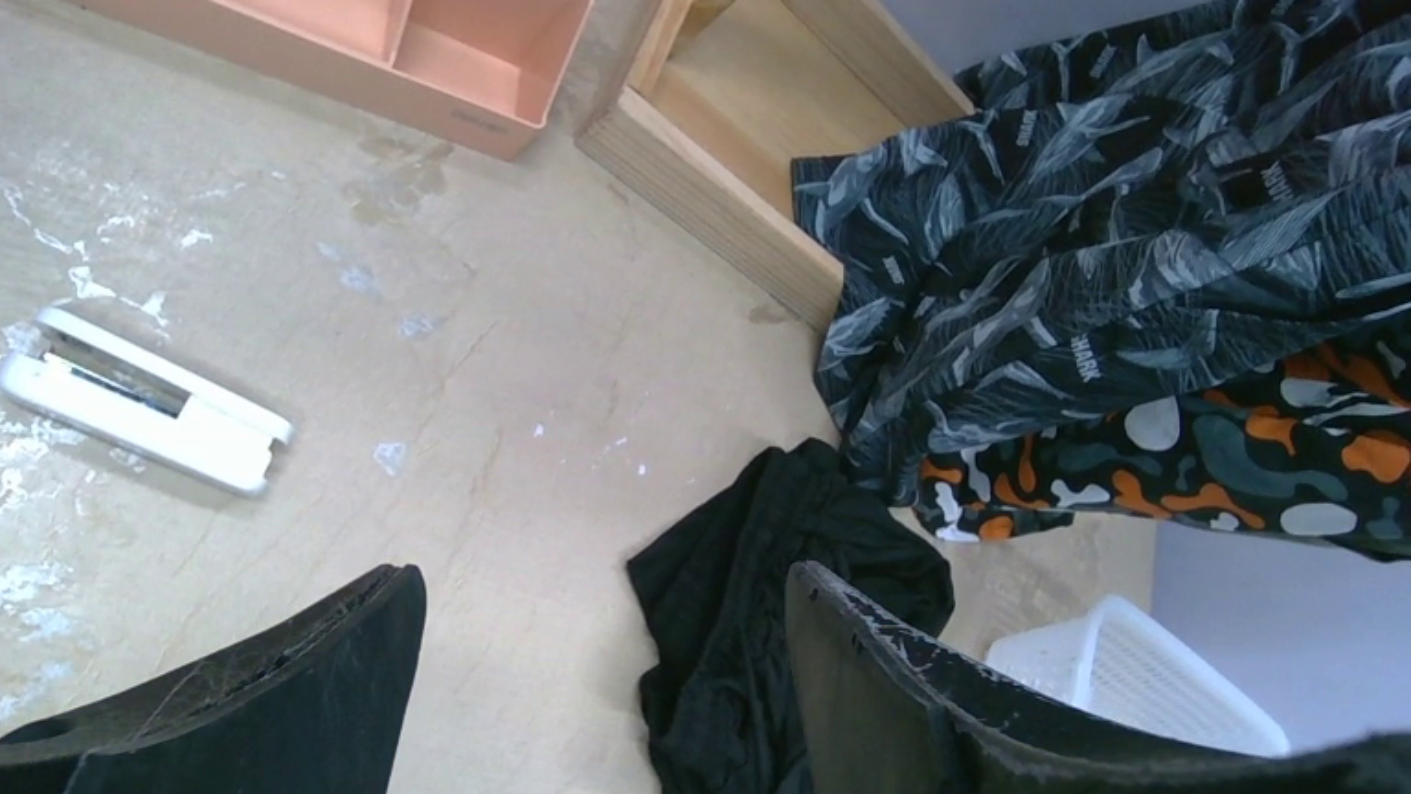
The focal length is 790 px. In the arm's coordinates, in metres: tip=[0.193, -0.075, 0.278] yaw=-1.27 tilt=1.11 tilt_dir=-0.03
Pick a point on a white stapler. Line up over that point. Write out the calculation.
White stapler: pixel (98, 385)
Spot straight below the gripper: (312, 586)
Offset right in the picture ~ -0.093 m
Offset up in the picture ~ 0.078 m
Picture right, in the arm's axes = (cos(yaw), sin(yaw)) = (cos(-1.27), sin(-1.27)) = (0.296, -0.955)
Picture up, in the arm's axes = (-sin(yaw), cos(yaw)) = (0.955, 0.296)
Move = offset right * picture right + offset up * picture up = -0.093 * (0.296, -0.955) + 0.078 * (0.955, 0.296) = (0.047, 0.112) m
Goal = tip + move = (0.193, -0.075) + (0.047, 0.112) = (0.240, 0.037) m
Distance to move = sqrt(0.047**2 + 0.112**2) = 0.121 m
Lined up already (within 0.02 m)? 0.121 >= 0.02, so no
